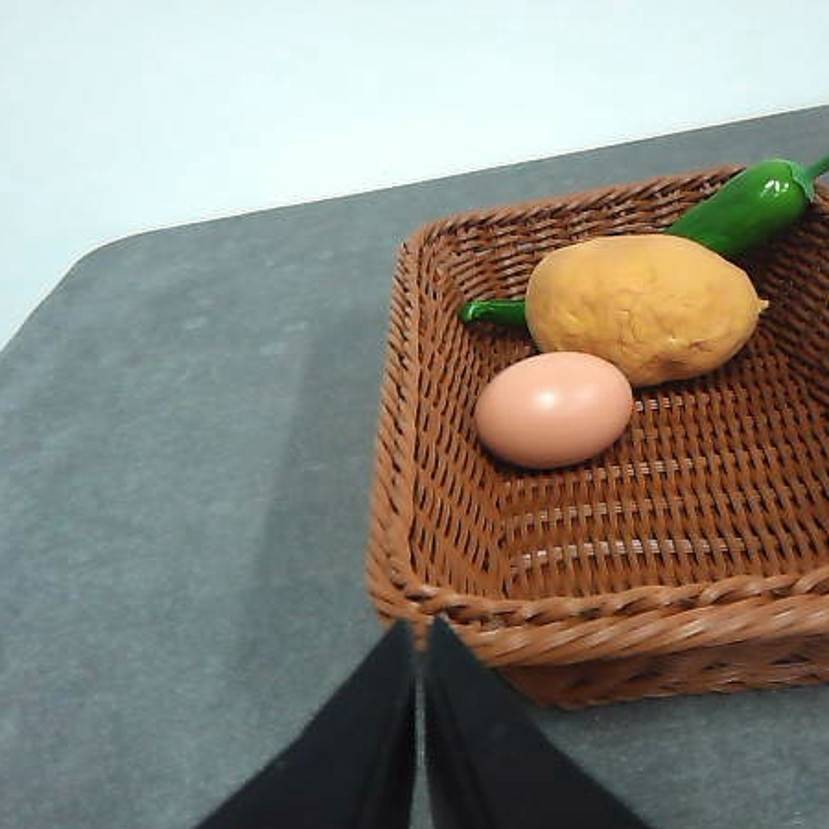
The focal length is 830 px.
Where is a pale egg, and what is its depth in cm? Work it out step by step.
Location: (555, 408)
Edge pixels: (476, 410), (632, 410)
Span in the image = 632 - 476 = 156 px
Physical span ≈ 5.8 cm
Distance from the camera = focal length × physical span / span in the image = 830 × 5.8 / 156 = 30.9 cm
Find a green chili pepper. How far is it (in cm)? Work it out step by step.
Location: (756, 205)
Edge pixels: (741, 171), (780, 229)
Span in the image = √((780 - 741)² + (229 - 171)²) = 70 px
Physical span ≈ 3.1 cm
Distance from the camera = focal length × physical span / span in the image = 830 × 3.1 / 70 = 36.8 cm
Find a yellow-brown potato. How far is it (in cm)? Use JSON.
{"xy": [645, 306], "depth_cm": 32.1}
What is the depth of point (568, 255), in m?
0.35
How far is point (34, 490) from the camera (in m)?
0.40
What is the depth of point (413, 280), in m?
0.37
